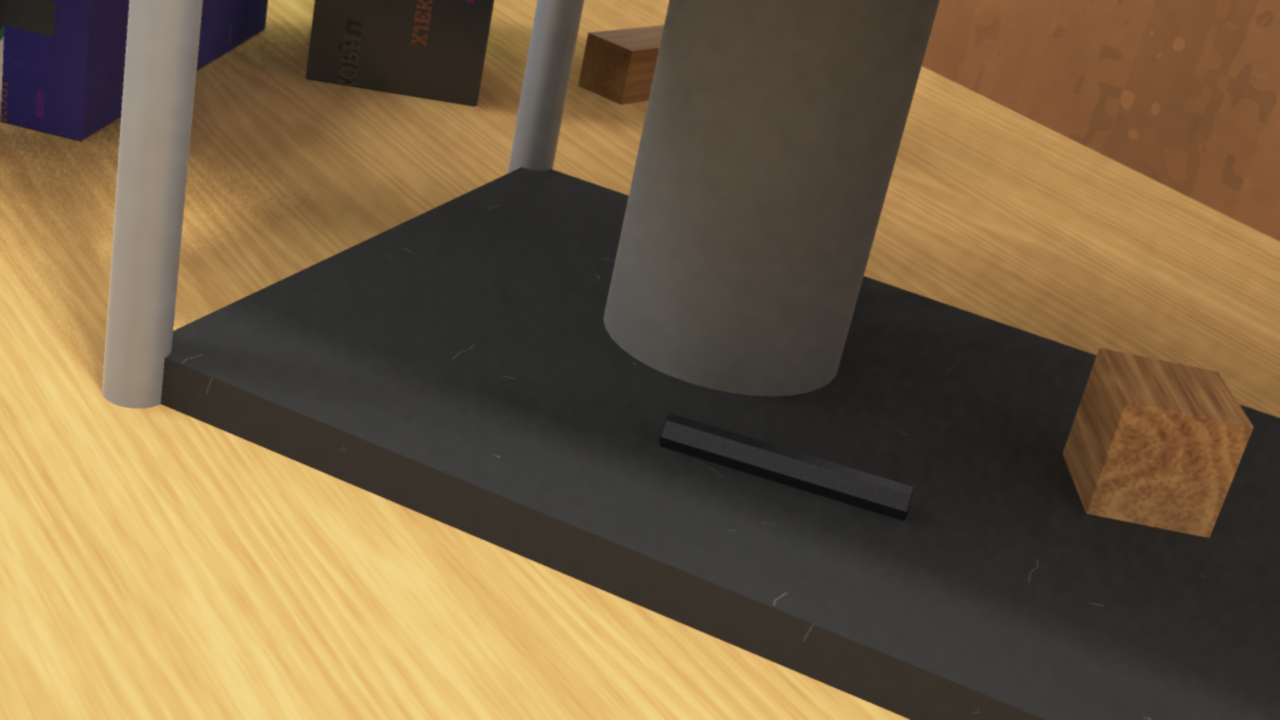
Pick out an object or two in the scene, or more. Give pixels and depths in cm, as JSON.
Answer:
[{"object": "mug", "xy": [762, 186], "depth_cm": 43.7}]

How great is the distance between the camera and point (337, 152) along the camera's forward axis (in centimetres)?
61.2

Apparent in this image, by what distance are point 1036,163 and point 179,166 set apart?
19.39 inches

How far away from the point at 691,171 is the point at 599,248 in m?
0.10

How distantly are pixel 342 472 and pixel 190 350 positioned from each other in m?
0.05

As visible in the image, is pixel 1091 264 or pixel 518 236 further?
pixel 1091 264

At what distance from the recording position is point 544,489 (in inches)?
15.53

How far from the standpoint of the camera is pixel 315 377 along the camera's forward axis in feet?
1.39

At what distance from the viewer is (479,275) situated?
1.646 ft

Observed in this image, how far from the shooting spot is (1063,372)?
0.52 metres

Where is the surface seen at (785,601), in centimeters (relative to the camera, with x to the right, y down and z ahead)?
(3.2, 5.3, 37.1)

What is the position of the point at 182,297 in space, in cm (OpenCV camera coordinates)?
(-13.1, -1.8, 47.9)

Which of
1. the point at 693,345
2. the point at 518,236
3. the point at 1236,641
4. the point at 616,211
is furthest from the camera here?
the point at 616,211

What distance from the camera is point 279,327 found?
0.44m

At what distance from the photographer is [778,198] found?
1.439 feet

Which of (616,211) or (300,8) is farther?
(300,8)

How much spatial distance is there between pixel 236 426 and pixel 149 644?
89 millimetres

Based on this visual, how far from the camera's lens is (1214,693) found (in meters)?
0.37
